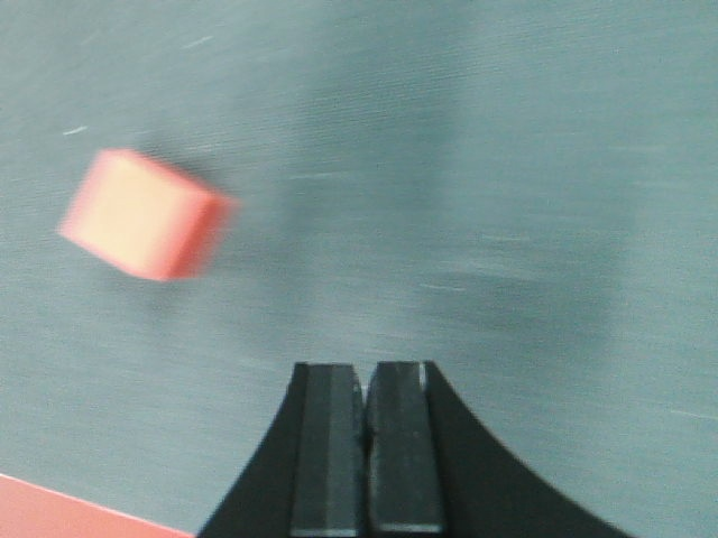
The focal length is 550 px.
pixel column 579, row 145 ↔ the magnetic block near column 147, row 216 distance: 15.6 centimetres.
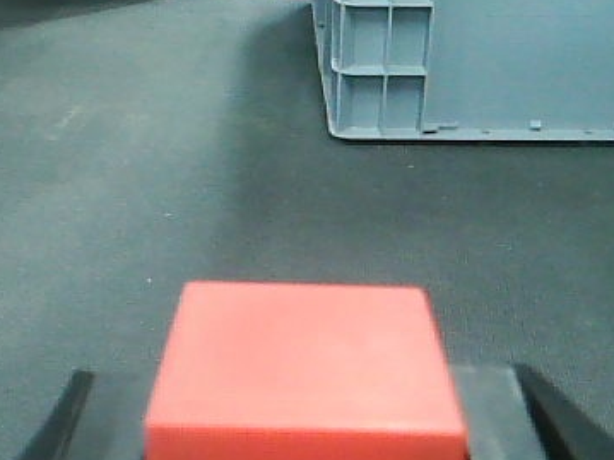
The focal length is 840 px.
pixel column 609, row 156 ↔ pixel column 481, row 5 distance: 18.8 centimetres.
